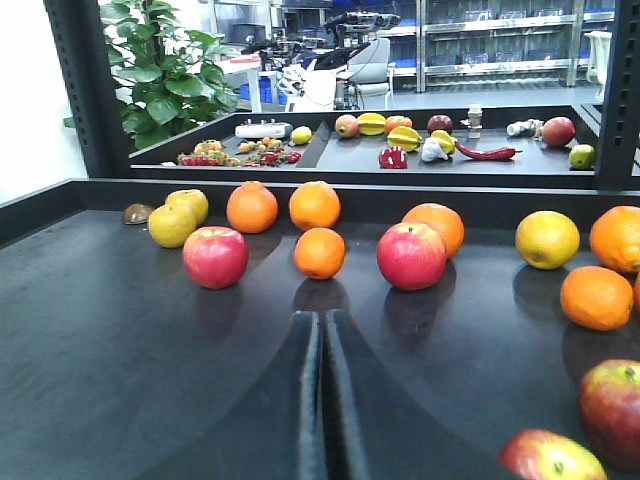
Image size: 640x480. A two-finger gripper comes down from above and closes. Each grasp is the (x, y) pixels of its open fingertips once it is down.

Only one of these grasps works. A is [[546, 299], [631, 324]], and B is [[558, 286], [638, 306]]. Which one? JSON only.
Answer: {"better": "B", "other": "slips"}

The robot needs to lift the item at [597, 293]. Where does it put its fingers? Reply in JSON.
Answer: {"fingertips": [[556, 287], [638, 310]]}

